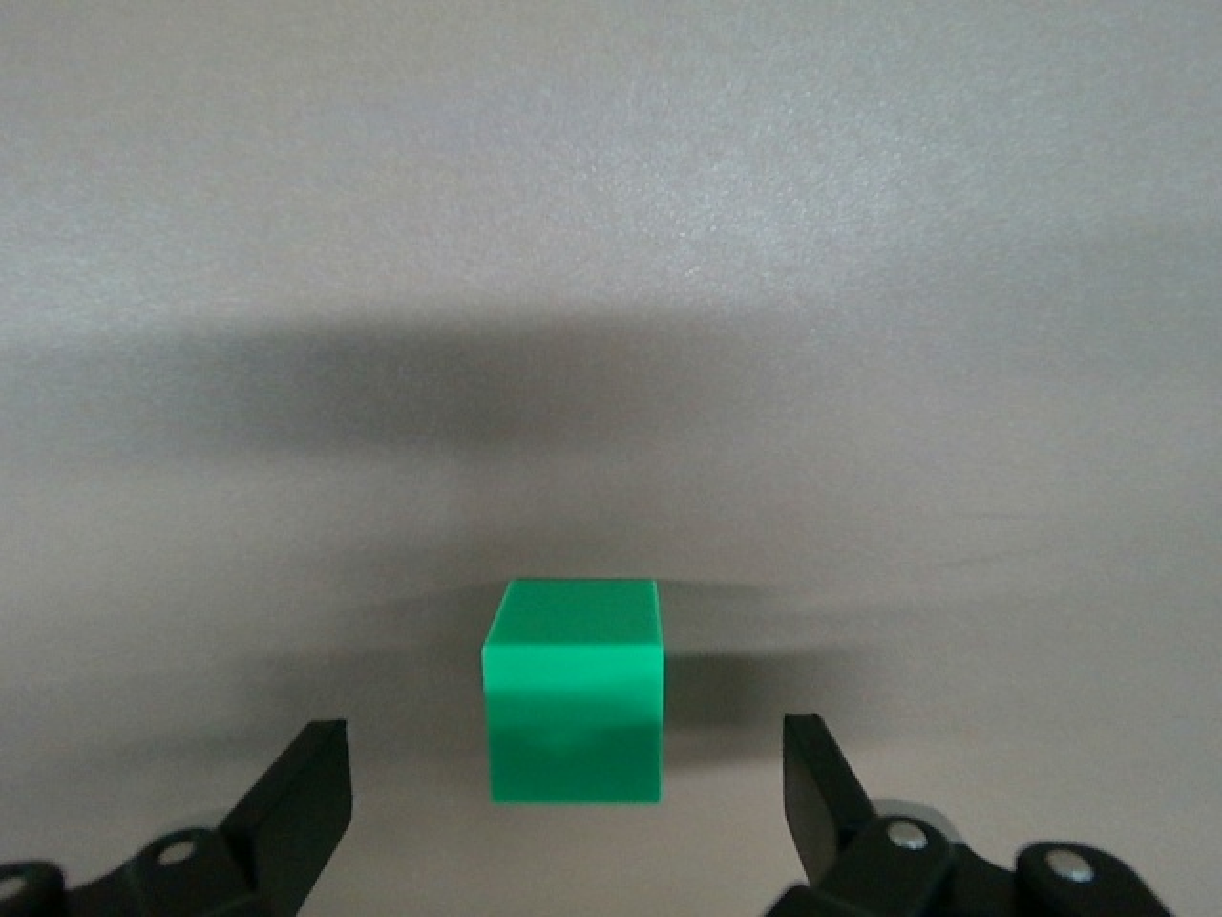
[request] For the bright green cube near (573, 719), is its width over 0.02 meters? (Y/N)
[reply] Y
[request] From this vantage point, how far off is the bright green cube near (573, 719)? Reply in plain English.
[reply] In camera coordinates, the bright green cube near (573, 719) has a depth of 5.7 inches.
